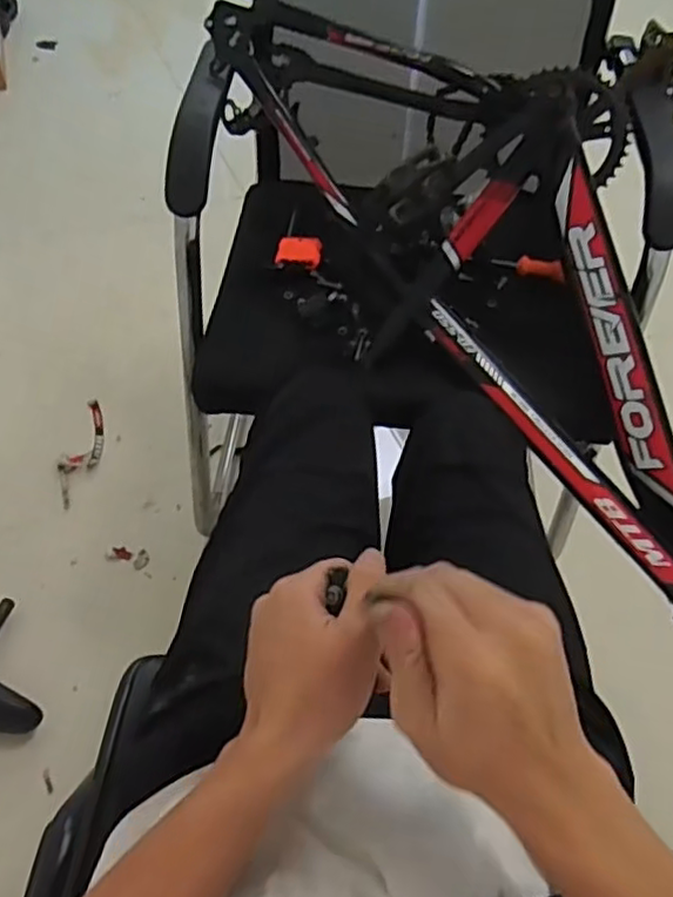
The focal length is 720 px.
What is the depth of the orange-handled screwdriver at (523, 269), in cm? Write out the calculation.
Opposite edges: (489, 261), (565, 272)
Physical size across the line of sight ≈ 9.6 cm
Apparent size = √((565 - 489)² + (272 - 261)²) = 77 px
Distance = focal length × physical size / apparent size = 720 × 9.6 / 77 = 89.8 cm
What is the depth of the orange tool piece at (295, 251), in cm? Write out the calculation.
Opposite edges: (275, 253), (322, 253)
Physical size across the line of sight ≈ 6.0 cm
Apparent size = 322 - 275 = 47 px
Distance = focal length × physical size / apparent size = 720 × 6.0 / 47 = 91.9 cm
